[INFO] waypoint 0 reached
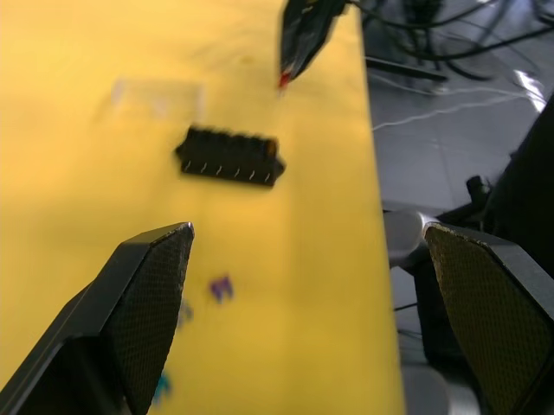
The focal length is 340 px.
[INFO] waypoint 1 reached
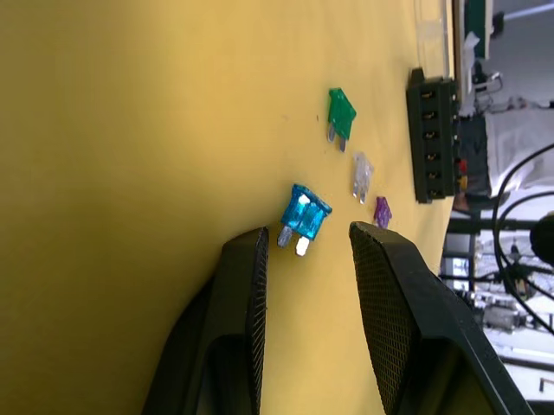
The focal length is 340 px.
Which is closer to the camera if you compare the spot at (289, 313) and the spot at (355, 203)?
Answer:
the spot at (289, 313)
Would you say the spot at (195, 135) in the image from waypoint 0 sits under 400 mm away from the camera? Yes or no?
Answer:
yes
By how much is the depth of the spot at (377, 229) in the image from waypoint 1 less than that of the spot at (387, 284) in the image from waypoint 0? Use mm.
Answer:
212 mm
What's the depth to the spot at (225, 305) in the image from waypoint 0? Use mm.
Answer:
264 mm
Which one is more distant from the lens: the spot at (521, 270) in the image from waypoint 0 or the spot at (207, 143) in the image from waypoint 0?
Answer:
the spot at (207, 143) in the image from waypoint 0
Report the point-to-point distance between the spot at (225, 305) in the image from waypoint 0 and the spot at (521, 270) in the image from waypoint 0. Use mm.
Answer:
224 mm
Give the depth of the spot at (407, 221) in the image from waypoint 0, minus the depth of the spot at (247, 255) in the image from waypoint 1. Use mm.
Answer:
470 mm
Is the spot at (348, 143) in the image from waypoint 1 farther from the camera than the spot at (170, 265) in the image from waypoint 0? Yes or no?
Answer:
yes
